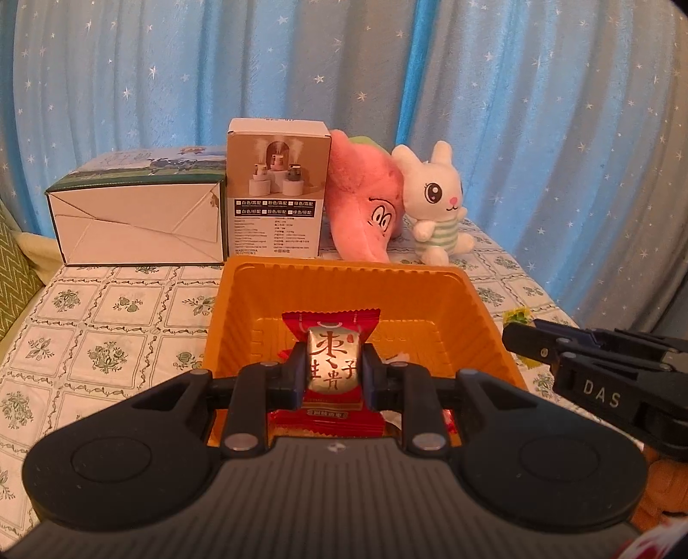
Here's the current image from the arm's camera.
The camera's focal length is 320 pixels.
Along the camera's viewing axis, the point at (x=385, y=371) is 0.106 m out.
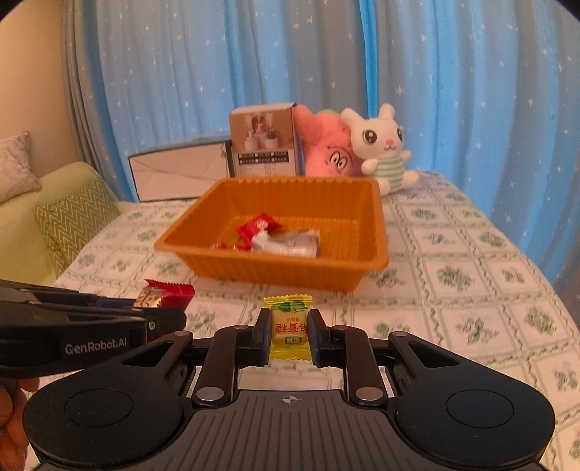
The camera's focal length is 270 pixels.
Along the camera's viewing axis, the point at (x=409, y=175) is 0.505 m out.
